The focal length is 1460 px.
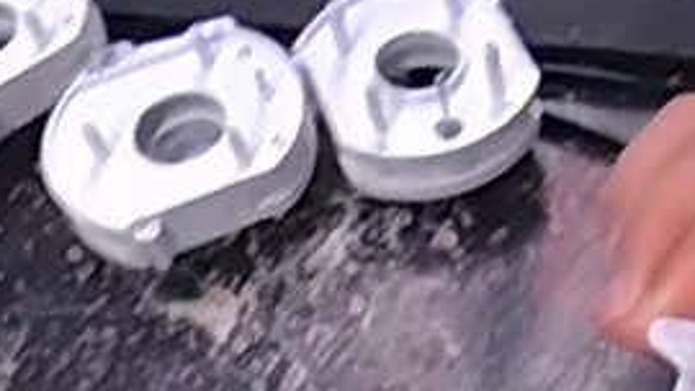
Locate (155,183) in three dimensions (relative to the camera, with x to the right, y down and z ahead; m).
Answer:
(-0.050, -0.003, 0.387)

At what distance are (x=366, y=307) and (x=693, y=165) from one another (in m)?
0.125

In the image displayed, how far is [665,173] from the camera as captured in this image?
0.288 m

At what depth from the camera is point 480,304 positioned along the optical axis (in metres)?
0.385

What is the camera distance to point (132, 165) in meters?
0.394

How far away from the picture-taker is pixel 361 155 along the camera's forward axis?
0.394 metres

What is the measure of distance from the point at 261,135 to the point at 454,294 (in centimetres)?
6.7

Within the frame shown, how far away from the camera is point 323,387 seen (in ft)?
1.238

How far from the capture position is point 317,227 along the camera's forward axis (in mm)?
411

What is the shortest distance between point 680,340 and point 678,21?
20.7 cm

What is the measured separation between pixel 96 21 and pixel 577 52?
0.479ft

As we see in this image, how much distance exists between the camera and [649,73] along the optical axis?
420 millimetres

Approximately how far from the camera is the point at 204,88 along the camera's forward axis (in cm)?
41.2

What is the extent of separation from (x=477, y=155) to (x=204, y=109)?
78 millimetres

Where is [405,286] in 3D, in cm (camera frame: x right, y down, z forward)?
(1.6, 2.4, 39.2)

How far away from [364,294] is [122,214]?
0.067 m

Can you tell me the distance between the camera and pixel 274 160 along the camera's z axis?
385mm

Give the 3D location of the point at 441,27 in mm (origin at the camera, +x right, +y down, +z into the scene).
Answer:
(27, -49, 420)
